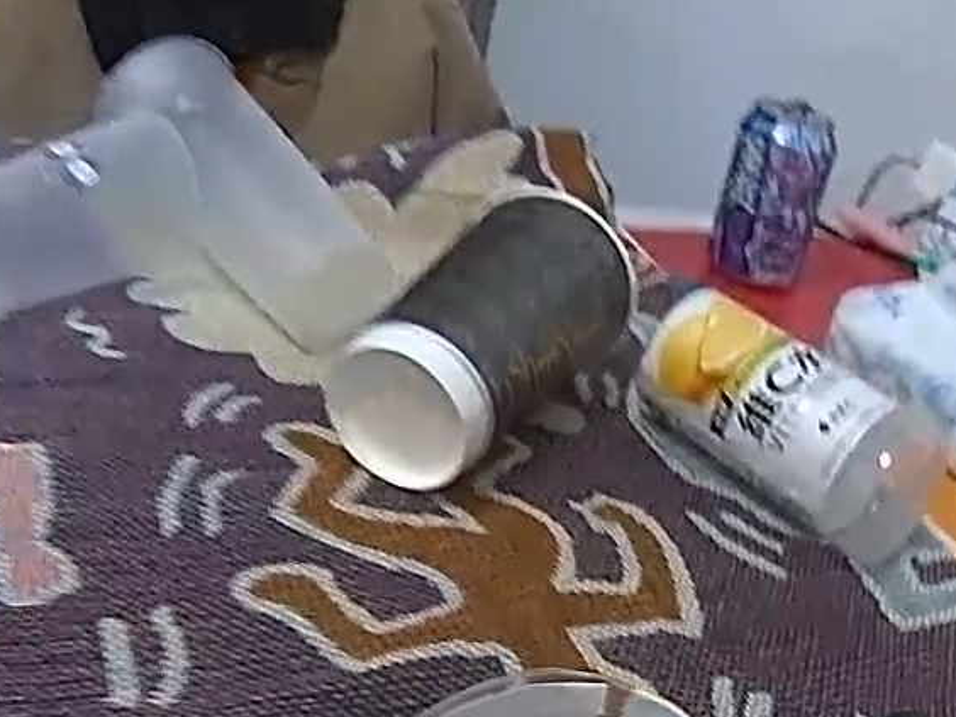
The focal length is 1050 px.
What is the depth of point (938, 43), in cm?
101.8
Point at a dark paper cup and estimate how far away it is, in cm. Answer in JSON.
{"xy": [500, 350], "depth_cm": 38.7}
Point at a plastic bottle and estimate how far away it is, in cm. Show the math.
Location: (789, 417)
Endpoints: (744, 485), (830, 360)
Apparent span = √((830 − 744)² + (485 − 360)²) = 152 px
True span ≈ 6.3 cm
Depth = focal length × true span / apparent span = 1050 × 6.3 / 152 = 43.5 cm
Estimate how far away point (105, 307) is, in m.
0.48
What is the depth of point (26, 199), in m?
0.44
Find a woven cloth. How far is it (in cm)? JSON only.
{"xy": [136, 638], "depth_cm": 31.3}
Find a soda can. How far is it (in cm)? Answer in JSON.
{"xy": [772, 172], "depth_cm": 60.8}
